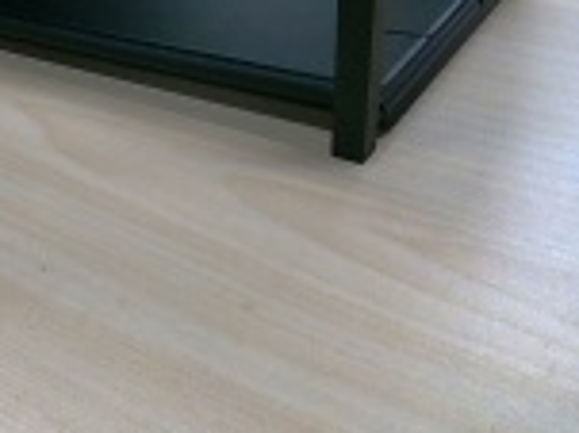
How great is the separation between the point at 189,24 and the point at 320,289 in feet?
0.533

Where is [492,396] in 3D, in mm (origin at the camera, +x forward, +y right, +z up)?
(218, 49, -44)

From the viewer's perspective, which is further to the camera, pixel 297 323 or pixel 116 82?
pixel 116 82

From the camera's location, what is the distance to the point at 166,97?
1.099 ft

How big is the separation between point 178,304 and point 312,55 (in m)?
0.138

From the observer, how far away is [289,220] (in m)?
0.273

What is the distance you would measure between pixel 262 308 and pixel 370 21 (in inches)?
4.00

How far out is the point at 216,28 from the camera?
357mm

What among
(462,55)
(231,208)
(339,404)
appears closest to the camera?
(339,404)

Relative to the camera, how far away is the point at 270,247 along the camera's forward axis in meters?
0.261

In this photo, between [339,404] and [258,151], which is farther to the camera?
[258,151]

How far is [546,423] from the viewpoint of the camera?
8.38 inches

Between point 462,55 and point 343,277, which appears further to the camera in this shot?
point 462,55

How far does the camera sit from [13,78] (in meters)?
0.346

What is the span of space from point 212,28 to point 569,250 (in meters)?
0.173

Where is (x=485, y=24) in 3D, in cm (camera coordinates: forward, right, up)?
(40.0, 8.9, 8.9)

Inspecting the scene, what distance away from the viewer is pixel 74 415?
206mm

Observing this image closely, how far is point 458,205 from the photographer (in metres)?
0.284

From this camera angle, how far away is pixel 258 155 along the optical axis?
0.994 ft

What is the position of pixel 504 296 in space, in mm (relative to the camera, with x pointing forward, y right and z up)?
(248, 59, -22)

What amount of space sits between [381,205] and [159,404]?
0.354 feet

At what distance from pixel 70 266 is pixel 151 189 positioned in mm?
45

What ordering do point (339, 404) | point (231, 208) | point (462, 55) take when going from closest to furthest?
1. point (339, 404)
2. point (231, 208)
3. point (462, 55)
